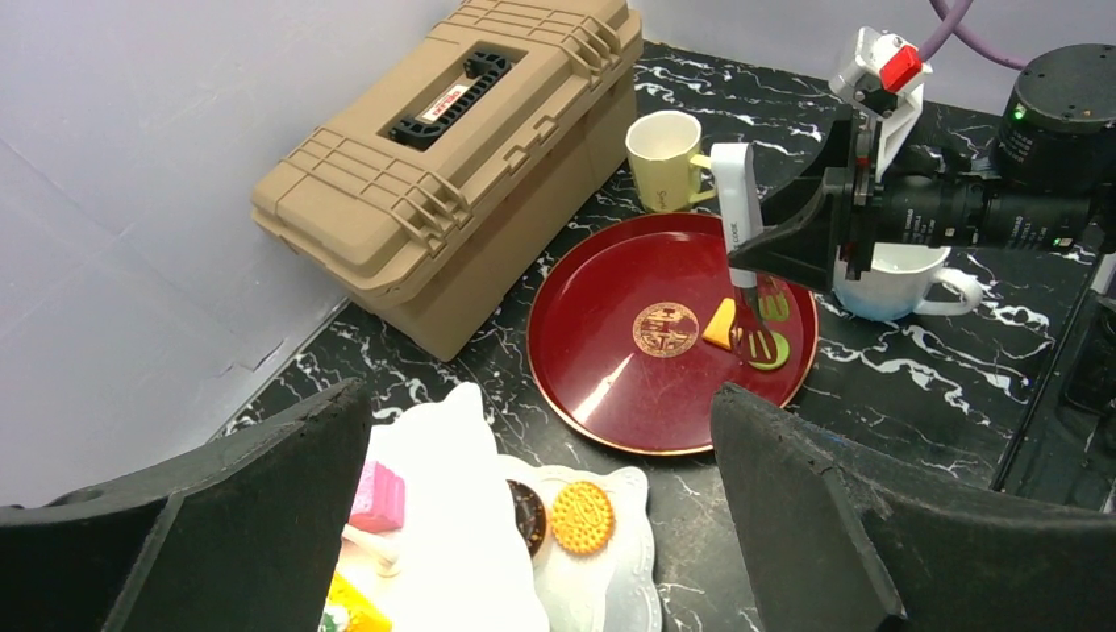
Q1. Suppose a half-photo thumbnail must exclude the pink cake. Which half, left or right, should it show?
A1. right

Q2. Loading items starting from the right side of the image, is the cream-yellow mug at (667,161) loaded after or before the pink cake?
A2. before

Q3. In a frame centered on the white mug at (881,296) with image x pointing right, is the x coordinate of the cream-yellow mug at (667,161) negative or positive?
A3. negative

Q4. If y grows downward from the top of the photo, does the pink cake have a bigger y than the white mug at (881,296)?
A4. yes

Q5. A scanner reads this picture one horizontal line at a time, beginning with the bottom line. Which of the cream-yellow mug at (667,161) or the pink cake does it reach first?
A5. the pink cake

